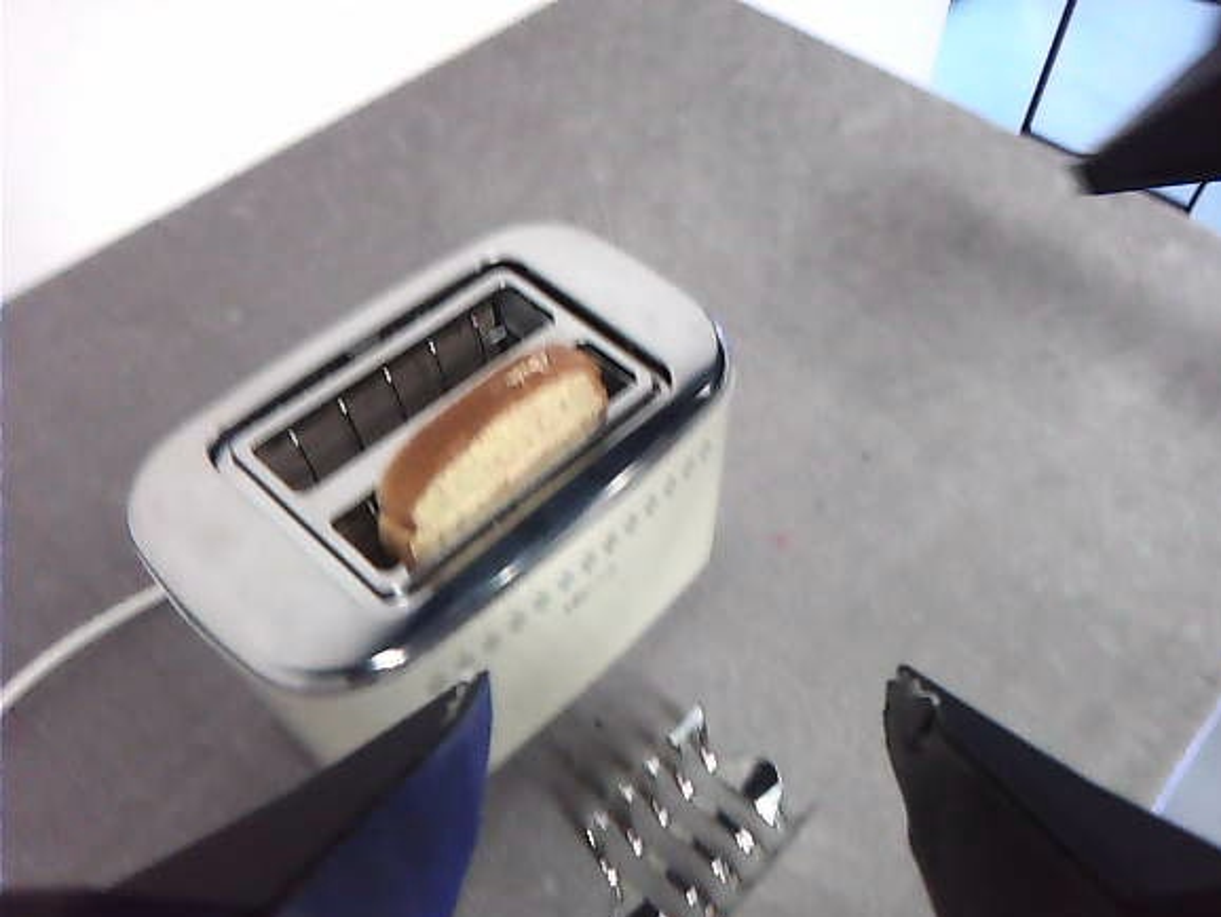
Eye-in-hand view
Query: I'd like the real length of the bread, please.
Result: 10.5 centimeters
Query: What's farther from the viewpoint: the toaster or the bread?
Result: the toaster
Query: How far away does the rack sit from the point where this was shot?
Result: 49.2 centimeters
